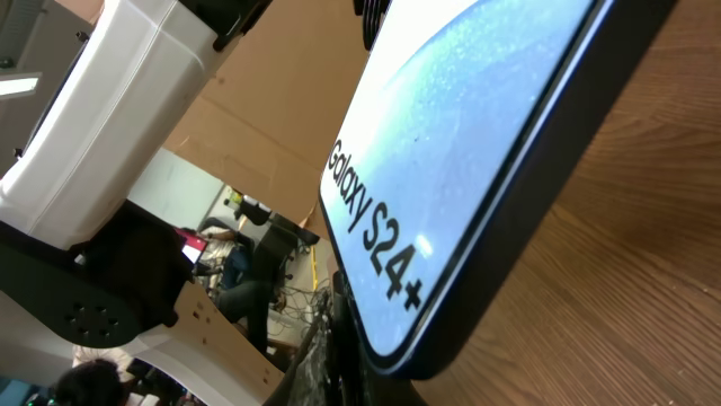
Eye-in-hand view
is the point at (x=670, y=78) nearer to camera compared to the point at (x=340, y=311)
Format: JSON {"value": false}
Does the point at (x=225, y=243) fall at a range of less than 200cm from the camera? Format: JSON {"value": false}
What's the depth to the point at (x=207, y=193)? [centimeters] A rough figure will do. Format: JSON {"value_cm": 351}
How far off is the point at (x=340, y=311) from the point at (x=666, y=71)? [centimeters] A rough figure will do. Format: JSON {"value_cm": 50}
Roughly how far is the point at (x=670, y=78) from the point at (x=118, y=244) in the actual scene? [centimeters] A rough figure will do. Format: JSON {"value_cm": 56}
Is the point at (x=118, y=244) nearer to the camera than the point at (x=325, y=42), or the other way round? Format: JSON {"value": "point at (x=118, y=244)"}
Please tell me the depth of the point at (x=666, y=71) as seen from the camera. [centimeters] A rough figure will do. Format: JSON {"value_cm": 40}
